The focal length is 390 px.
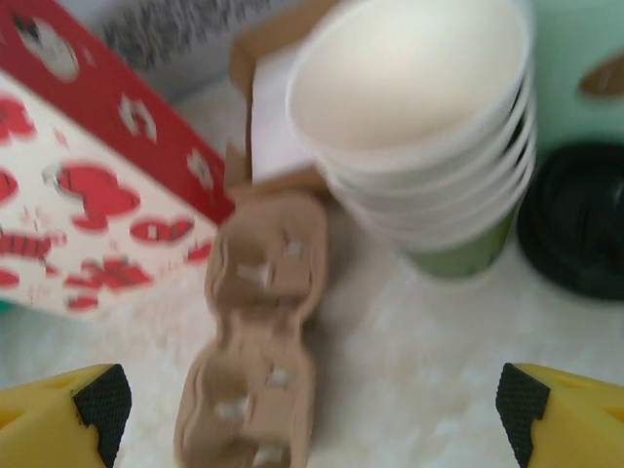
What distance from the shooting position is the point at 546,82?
0.203m

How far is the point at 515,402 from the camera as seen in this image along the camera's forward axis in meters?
0.086

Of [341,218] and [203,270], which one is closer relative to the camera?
[341,218]

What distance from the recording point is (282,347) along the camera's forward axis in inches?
10.38

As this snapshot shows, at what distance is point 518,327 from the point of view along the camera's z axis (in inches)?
9.47

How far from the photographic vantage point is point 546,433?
2.98 inches

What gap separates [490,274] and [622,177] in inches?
3.64

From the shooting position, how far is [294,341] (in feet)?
0.838

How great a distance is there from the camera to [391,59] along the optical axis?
0.167 m

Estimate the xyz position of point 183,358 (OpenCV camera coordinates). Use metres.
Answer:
(-0.115, 0.108, 0.342)

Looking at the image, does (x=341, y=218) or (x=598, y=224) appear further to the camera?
(x=341, y=218)

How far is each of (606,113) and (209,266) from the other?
284 millimetres

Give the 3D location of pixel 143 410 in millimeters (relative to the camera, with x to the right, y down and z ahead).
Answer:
(-149, 153, 337)

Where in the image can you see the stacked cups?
[429,146]

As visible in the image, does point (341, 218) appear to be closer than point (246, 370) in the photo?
No

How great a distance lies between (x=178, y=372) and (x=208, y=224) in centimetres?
13.4

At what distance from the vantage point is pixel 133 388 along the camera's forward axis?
1.158 ft

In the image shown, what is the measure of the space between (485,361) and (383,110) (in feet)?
0.559
